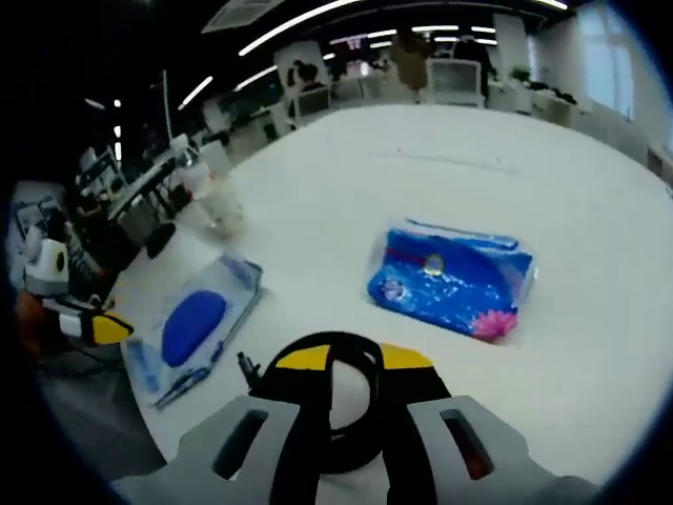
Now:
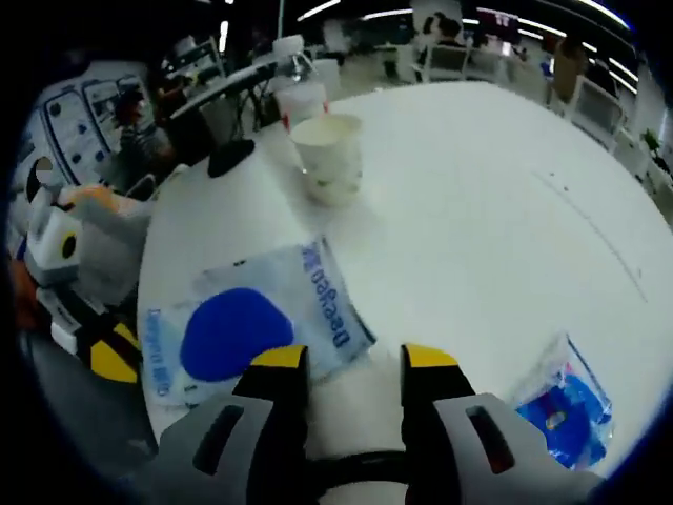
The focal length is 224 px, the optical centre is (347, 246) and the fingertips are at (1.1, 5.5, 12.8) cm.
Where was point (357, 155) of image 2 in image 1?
[232, 194]
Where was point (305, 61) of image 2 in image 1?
[192, 151]
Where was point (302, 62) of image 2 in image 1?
[190, 152]
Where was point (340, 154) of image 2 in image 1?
[221, 196]
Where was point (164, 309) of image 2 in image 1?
[145, 338]
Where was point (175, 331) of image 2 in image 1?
[154, 347]
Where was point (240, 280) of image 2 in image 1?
[189, 291]
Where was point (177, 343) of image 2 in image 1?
[158, 351]
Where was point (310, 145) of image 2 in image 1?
[204, 197]
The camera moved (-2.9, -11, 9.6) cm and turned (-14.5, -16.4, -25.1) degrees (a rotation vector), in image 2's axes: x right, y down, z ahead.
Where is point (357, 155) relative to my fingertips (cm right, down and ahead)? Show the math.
Match in image 1: (232, 194)
Lens distortion: too large to triangulate
Depth by eye ≈ 18.3 cm
Right of the camera ≈ 0.8 cm
Down from the camera ≈ -8.0 cm
From the fingertips = (right, down, depth) − fingertips = (0.8, -8.0, 18.3) − (1.1, 5.5, 12.8) = (-0.3, -13.5, 5.5) cm
Between the fingers? no
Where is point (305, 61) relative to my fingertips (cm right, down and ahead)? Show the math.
Match in image 1: (192, 151)
Lens distortion: too large to triangulate
Depth by eye ≈ 17.4 cm
Right of the camera ≈ -4.4 cm
Down from the camera ≈ -19.7 cm
From the fingertips = (right, down, depth) − fingertips = (-4.4, -19.7, 17.4) − (1.1, 5.5, 12.8) = (-5.5, -25.2, 4.6) cm
Between the fingers? no
